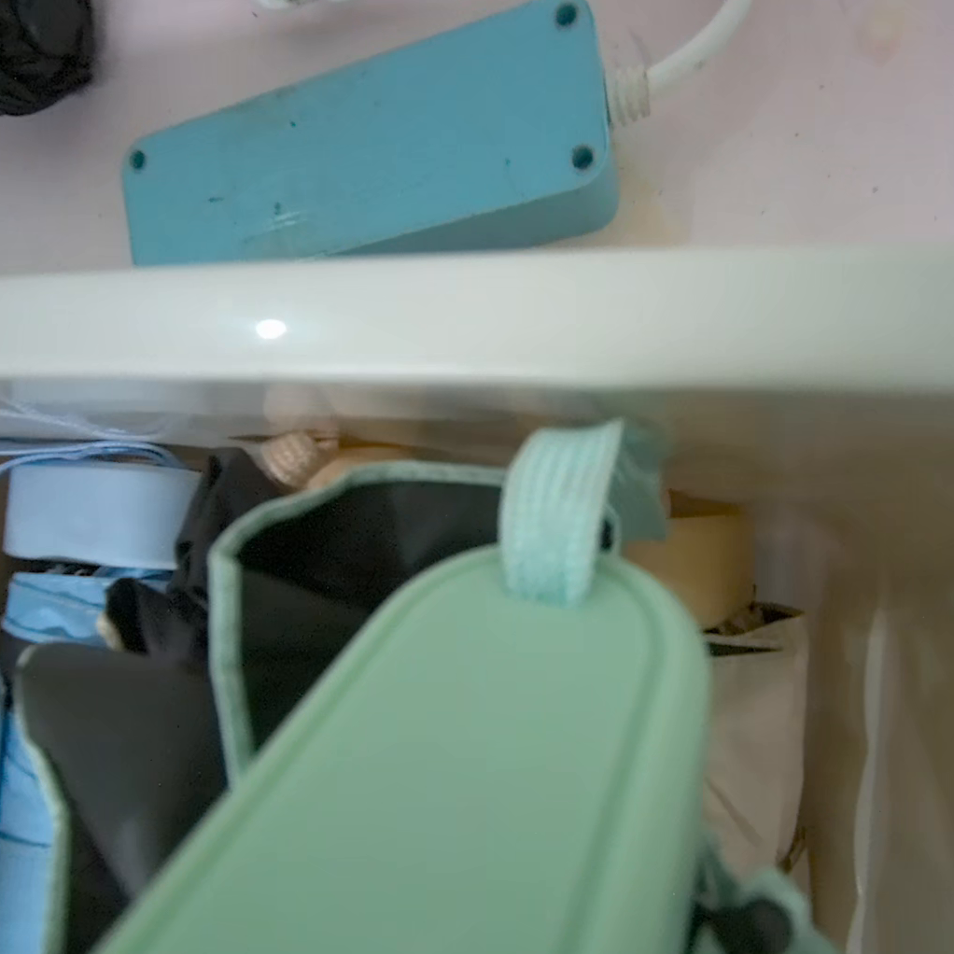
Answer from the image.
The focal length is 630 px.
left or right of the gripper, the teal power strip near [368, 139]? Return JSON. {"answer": "left"}
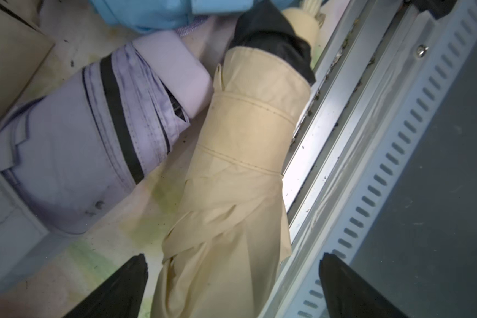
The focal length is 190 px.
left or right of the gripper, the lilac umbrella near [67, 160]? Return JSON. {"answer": "left"}
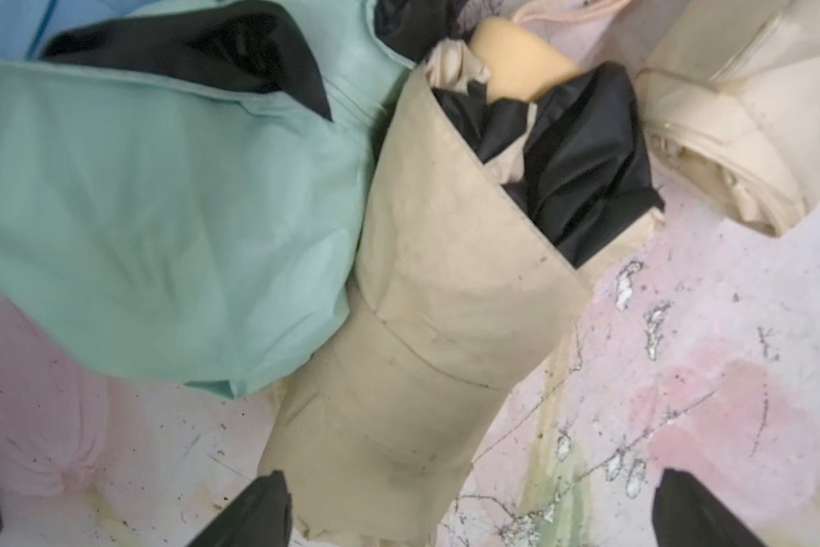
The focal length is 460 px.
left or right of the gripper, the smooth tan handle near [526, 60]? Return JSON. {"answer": "right"}
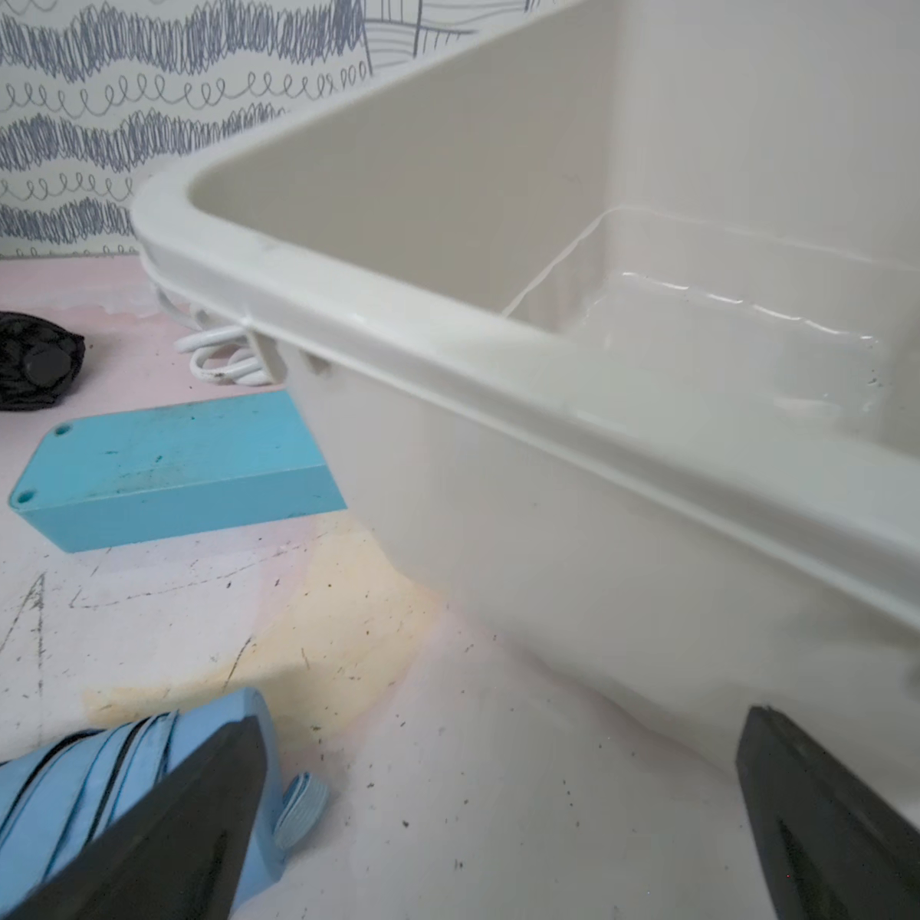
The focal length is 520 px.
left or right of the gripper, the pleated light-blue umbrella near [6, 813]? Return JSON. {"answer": "left"}
